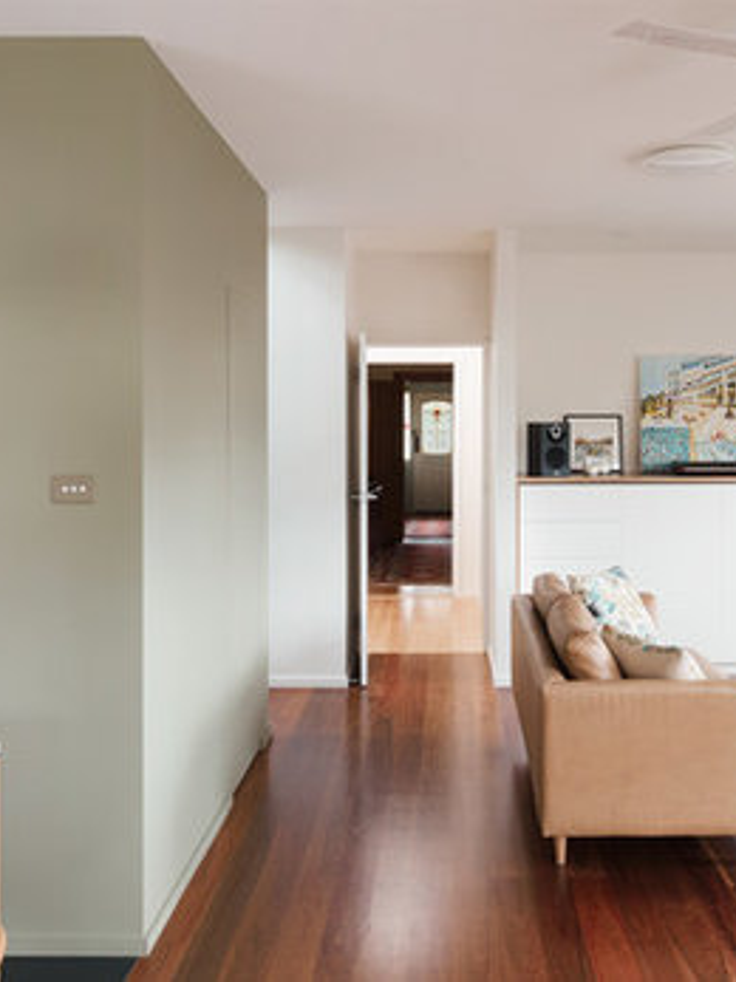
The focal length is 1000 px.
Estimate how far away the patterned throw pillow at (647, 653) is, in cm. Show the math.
Edges: (607, 647), (707, 675)
Real span ≈ 34.8 cm
Span in the image = √((707 - 607)² + (675 - 647)²) = 104 px
Distance = focal length × real span / span in the image = 1000 × 34.8 / 104 = 334.6 cm
